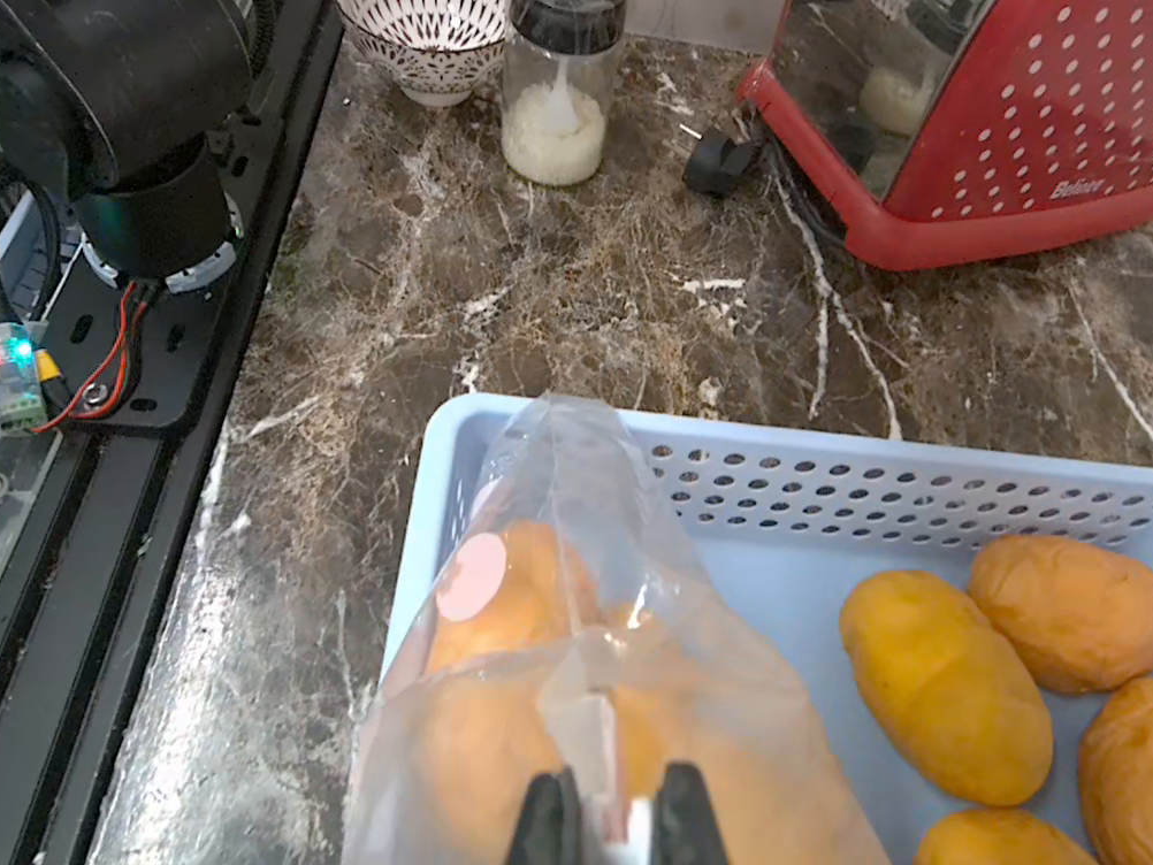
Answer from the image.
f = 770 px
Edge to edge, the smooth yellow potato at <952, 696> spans 5.5 cm.
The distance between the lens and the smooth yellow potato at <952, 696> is 28.0 cm.
